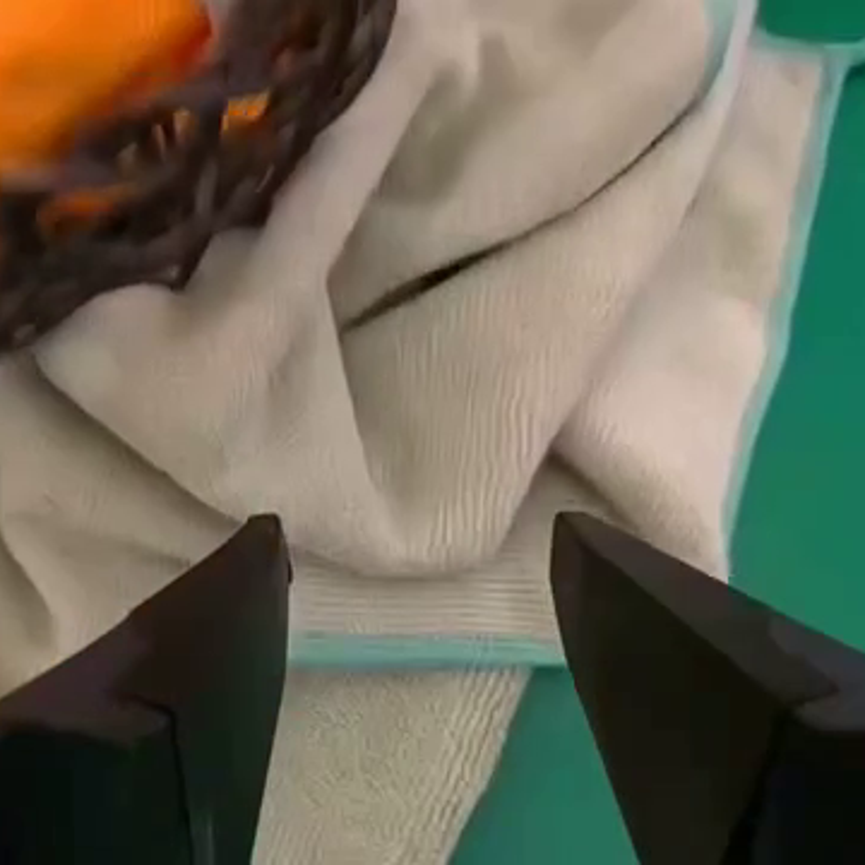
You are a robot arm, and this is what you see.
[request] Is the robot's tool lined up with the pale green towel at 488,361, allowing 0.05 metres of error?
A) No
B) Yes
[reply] B
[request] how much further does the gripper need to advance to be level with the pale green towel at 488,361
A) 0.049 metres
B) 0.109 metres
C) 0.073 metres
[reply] C
